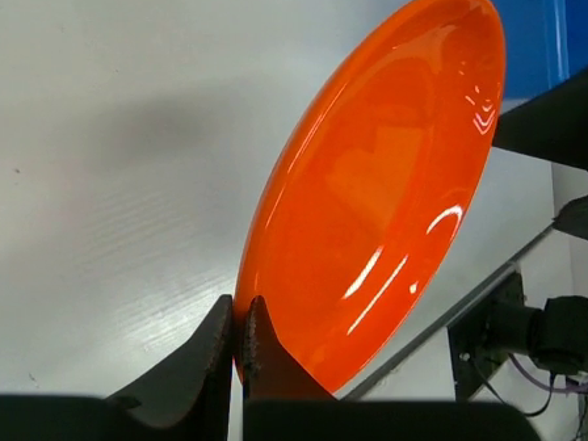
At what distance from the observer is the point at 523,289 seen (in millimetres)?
757

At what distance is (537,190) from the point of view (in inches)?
31.49

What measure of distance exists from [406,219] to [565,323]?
474 mm

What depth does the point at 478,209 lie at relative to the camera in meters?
0.67

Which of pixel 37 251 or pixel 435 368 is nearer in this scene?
pixel 37 251

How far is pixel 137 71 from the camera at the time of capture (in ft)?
1.12

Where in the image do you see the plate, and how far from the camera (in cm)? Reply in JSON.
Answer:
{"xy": [379, 190], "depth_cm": 21.5}

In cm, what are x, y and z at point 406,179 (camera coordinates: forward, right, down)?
(22.2, 4.7, -1.7)

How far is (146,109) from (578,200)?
0.26 m

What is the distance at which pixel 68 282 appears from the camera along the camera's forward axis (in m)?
0.31

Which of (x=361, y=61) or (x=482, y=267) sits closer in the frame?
(x=361, y=61)

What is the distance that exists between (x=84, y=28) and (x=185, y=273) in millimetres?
176

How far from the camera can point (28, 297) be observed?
29.6cm

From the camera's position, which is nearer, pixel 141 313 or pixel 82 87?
pixel 82 87

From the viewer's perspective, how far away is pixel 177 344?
1.215 ft

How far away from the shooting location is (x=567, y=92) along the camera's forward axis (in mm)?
306

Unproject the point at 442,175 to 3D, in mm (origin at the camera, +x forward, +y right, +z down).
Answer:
(229, 64, -19)

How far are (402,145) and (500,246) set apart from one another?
22.42 inches
